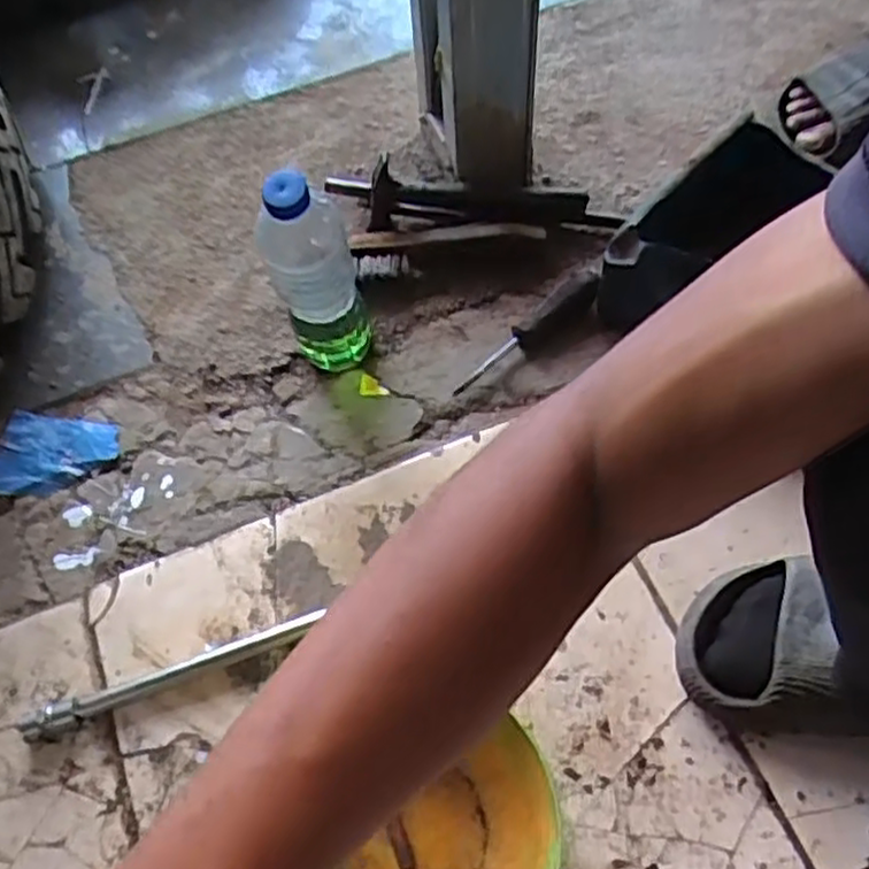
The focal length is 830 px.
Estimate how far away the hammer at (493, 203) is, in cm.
79.5
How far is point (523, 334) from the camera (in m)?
0.71
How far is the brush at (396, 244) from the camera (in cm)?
77.8
